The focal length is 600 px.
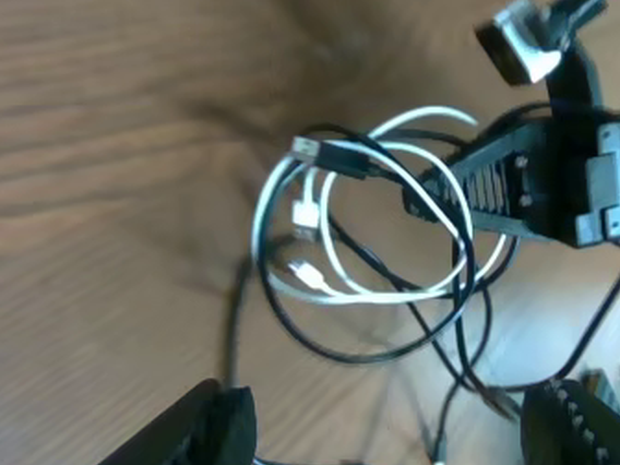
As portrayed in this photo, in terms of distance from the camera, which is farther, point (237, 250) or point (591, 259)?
point (591, 259)

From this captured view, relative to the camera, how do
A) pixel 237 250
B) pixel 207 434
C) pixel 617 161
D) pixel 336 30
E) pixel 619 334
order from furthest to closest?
1. pixel 619 334
2. pixel 336 30
3. pixel 237 250
4. pixel 617 161
5. pixel 207 434

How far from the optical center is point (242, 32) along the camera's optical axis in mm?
415

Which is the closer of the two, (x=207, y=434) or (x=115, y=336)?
(x=207, y=434)

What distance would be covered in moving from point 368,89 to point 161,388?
0.297 meters

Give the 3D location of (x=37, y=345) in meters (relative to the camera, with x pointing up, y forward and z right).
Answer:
(-0.049, 0.282, -0.117)

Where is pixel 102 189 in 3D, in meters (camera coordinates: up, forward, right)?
(0.022, 0.319, -0.103)

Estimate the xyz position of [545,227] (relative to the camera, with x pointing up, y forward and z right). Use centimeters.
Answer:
(0.2, 30.3, 12.4)

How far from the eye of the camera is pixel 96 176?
1.044 ft

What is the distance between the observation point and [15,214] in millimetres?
288

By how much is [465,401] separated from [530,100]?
0.429m

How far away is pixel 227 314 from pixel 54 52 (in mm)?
165

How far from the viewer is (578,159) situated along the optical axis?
28.1 centimetres

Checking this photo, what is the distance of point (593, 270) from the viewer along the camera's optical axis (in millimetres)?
752

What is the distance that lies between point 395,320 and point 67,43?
28.1 centimetres

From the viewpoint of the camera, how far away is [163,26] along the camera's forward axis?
1.212 feet

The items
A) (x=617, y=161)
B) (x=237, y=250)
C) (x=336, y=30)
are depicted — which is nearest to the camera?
(x=617, y=161)

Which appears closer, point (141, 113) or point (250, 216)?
point (141, 113)

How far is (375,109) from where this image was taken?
500mm

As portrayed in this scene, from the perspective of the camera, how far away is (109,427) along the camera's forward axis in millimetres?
294

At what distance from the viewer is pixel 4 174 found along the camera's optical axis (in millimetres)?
289

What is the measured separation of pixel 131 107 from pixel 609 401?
0.577 meters
